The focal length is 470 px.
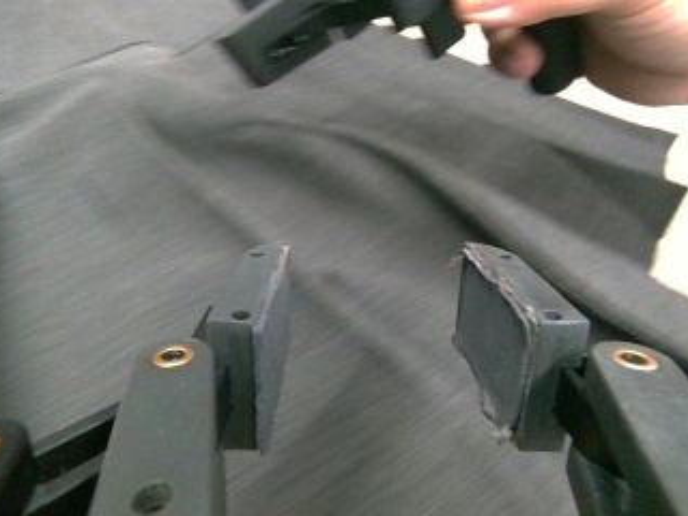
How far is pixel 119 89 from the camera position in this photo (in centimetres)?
26.0

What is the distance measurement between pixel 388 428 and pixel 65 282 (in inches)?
5.51

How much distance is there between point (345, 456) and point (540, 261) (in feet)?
0.436

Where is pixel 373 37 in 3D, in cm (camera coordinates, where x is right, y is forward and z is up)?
(2.1, 33.5, 15.8)

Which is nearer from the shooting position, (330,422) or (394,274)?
(330,422)

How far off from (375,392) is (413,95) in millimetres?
199

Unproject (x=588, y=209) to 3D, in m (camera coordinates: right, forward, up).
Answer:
(0.134, 0.257, 0.027)

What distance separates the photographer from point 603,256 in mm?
234

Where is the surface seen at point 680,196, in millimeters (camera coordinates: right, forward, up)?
(198, 276, 36)

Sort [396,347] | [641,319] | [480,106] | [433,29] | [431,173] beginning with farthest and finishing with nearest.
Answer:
[480,106] → [431,173] → [641,319] → [396,347] → [433,29]

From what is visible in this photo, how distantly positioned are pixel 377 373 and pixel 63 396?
11.3cm

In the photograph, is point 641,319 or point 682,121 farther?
point 682,121

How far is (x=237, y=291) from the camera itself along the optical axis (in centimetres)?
8.4

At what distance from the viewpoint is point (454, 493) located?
15.9cm

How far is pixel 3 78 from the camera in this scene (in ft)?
0.822

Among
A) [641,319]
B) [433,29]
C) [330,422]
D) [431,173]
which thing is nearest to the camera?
[433,29]

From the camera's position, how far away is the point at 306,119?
26.7 centimetres

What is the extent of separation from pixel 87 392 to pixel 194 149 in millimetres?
129

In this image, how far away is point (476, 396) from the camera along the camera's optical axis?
180 mm

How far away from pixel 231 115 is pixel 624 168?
236mm

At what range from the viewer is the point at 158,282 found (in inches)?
7.54

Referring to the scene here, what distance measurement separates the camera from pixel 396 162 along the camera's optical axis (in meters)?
0.255

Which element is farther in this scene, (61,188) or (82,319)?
(61,188)
